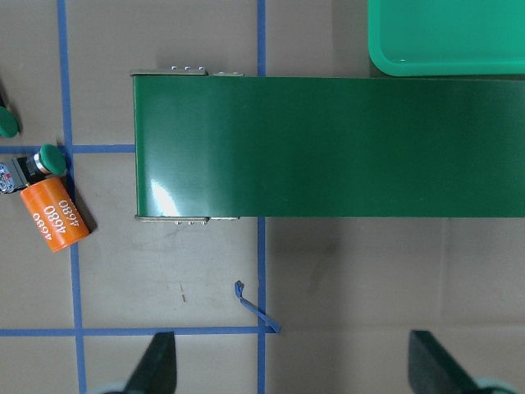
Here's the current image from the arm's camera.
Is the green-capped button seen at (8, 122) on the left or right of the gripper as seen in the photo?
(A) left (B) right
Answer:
A
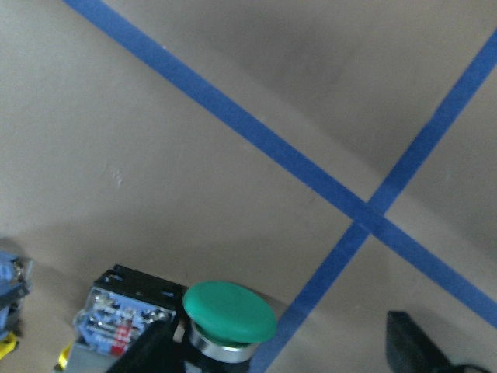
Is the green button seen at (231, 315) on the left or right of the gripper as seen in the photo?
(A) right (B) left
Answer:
B
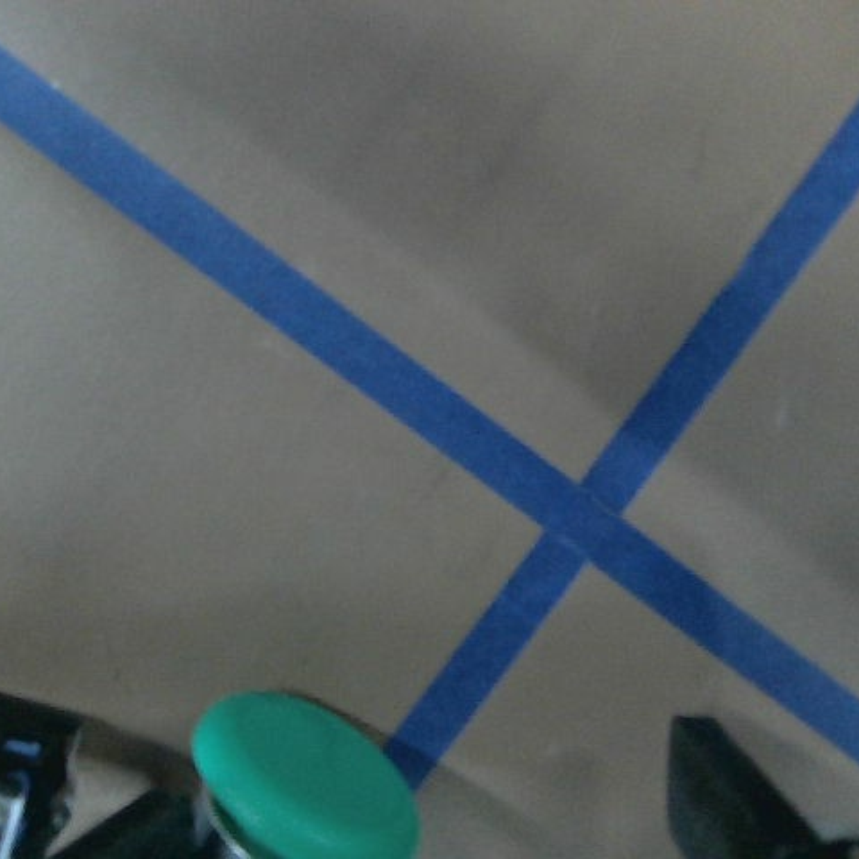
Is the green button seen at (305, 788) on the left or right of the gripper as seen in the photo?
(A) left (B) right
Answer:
A
